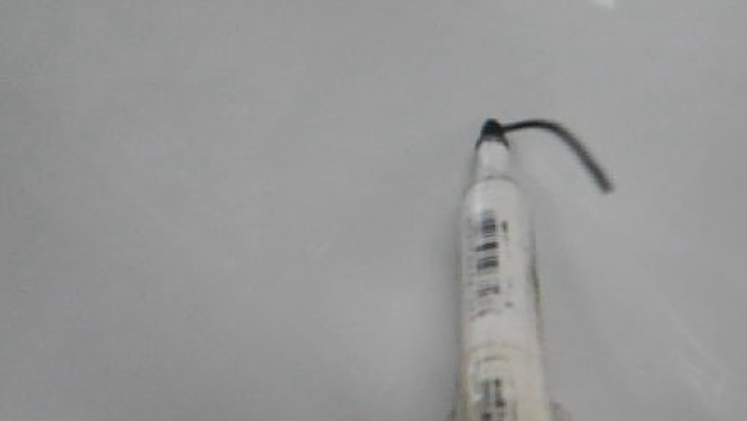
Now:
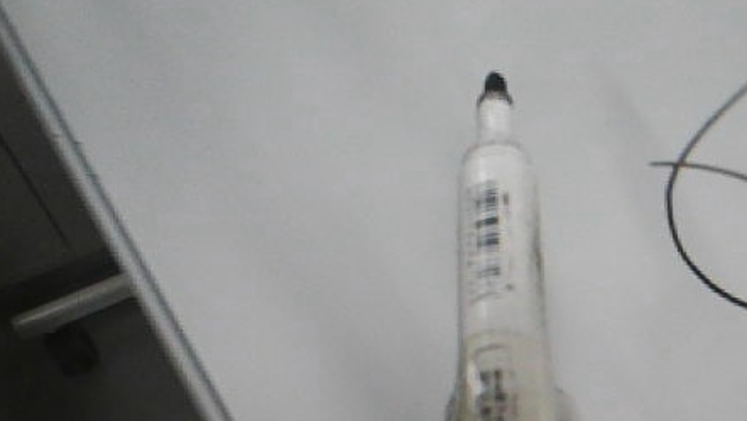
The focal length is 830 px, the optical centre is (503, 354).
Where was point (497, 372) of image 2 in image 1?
moved
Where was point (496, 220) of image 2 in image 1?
moved
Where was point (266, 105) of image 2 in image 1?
out of view
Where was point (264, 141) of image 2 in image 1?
out of view
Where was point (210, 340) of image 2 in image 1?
out of view
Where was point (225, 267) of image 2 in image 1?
out of view
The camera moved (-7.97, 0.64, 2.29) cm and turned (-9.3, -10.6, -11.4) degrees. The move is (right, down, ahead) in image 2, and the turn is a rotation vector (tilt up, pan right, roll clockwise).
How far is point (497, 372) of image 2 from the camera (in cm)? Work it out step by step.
In image 1: it moved, so can't triangulate
Depth by eye ≈ 12.7 cm
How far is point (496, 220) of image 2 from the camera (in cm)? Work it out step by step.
In image 1: it moved, so can't triangulate
Depth by eye ≈ 14.4 cm
